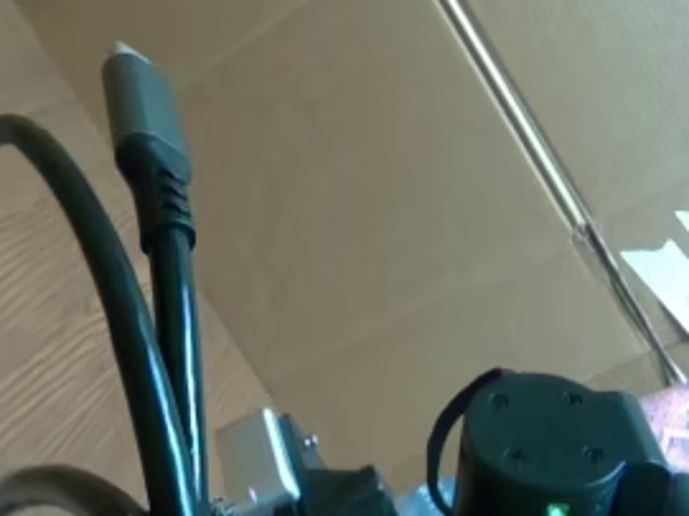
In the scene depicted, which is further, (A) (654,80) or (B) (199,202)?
(B) (199,202)

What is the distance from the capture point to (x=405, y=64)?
951mm

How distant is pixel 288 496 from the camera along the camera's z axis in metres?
0.289

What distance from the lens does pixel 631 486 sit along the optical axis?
0.325m

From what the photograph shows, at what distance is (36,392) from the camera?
66.7cm

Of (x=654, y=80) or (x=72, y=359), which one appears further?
(x=654, y=80)

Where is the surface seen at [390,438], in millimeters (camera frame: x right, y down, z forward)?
(54, 232, 1090)

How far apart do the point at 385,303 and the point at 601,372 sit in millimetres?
262

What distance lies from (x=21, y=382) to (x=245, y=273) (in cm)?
42.2

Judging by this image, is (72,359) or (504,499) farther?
(72,359)

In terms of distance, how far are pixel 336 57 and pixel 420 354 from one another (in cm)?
37.5

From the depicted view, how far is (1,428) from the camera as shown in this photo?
1.993 feet

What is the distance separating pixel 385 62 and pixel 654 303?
409mm

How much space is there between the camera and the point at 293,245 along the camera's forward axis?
3.368 ft

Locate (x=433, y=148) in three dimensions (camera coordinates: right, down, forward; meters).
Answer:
(0.096, -0.125, 0.976)

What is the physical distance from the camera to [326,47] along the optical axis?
954mm

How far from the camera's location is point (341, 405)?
108.3 cm

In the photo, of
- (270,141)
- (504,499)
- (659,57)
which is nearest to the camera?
(504,499)

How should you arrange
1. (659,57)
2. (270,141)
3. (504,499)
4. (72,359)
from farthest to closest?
(270,141) > (659,57) > (72,359) > (504,499)

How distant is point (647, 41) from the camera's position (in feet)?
3.022

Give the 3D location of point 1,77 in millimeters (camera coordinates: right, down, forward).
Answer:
(-374, -199, 856)

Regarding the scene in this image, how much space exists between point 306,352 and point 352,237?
163mm
